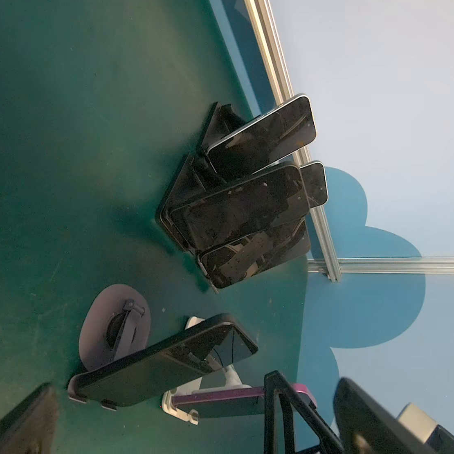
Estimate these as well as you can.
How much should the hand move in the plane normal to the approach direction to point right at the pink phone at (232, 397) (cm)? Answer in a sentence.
To center the pink phone at (232, 397) on the tool axis, the gripper moves 4.0 cm right and 17.9 cm down.
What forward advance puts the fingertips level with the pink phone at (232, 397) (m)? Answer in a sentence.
The pink phone at (232, 397) lies ahead of the gripper tips, along the gripper axis, by 0.117 m.
